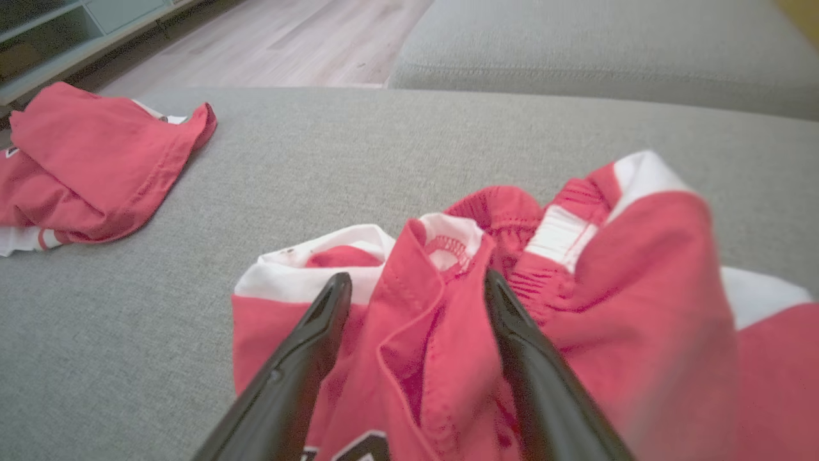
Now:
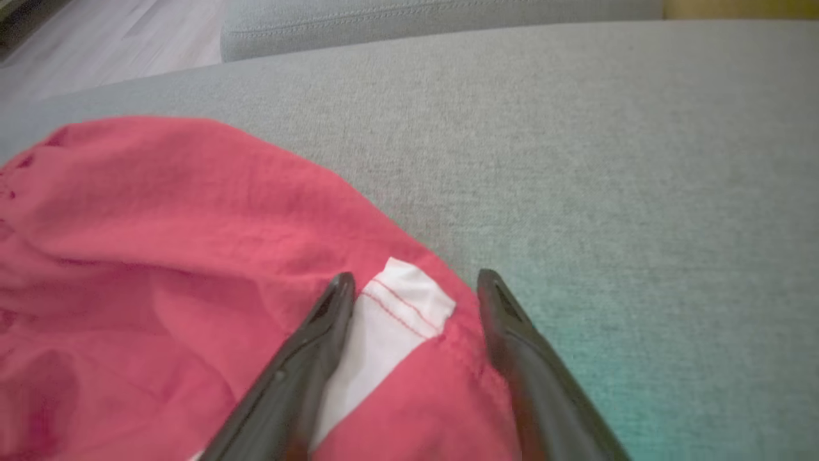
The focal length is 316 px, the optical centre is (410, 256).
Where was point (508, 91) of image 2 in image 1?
[734, 166]
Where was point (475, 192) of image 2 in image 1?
[723, 250]
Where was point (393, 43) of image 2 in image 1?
[601, 102]
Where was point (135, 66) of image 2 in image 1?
[274, 75]
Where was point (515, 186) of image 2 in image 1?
[762, 253]
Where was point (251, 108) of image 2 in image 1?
[474, 133]
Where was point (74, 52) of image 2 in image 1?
[223, 53]
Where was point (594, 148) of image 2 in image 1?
out of view
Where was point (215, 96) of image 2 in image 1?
[435, 116]
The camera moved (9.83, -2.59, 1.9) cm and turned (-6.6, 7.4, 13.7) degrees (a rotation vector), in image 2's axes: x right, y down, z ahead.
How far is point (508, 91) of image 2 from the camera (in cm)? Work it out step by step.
Same point in image 1: (734, 166)
Lens distortion: too large to triangulate
Depth ≈ 18.3 cm
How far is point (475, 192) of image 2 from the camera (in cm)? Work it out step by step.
Same point in image 1: (723, 250)
Lens distortion: too large to triangulate
Depth ≈ 14.9 cm
